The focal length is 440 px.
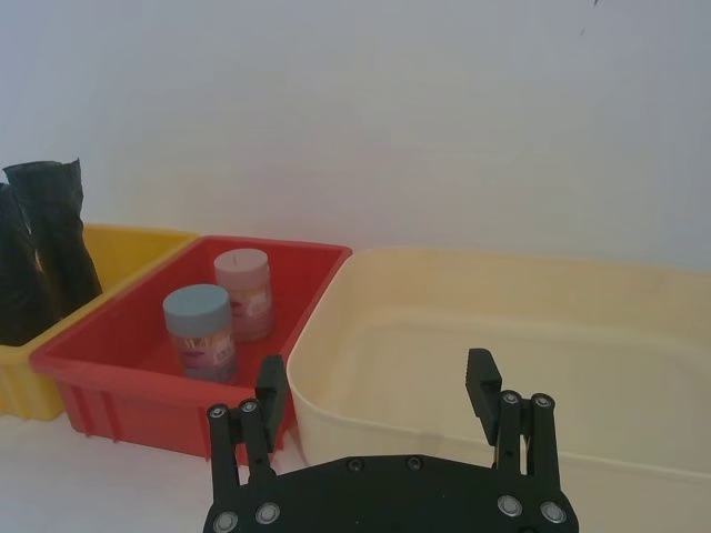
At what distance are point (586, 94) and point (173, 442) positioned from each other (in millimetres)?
454

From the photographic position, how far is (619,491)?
203 millimetres

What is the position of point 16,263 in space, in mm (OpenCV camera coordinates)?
(-294, -3, 372)

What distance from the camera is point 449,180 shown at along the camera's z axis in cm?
46.3

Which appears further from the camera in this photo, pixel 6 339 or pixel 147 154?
pixel 147 154

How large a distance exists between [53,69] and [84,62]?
0.145 feet

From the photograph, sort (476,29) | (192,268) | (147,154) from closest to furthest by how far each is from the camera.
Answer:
(476,29)
(192,268)
(147,154)

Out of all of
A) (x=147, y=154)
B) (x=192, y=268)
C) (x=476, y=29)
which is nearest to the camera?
(x=476, y=29)

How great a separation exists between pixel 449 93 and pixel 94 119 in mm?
414

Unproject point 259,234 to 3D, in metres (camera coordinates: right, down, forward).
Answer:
(-0.120, -0.039, 0.533)

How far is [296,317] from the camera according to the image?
0.450 m

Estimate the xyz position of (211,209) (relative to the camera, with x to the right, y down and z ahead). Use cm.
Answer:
(-17.9, -7.1, 53.4)

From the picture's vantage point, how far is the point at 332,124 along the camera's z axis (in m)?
0.463

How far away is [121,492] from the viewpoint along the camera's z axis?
0.280 meters

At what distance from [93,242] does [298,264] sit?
0.256 m

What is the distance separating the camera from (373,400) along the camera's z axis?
1.155 ft

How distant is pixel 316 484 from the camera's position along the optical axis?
0.107m

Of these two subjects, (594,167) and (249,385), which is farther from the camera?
(594,167)

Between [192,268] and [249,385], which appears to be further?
[192,268]

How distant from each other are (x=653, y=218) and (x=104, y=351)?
0.520 meters

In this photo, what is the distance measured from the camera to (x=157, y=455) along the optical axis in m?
0.304

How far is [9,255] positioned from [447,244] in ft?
1.361

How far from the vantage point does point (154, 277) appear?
1.325 ft
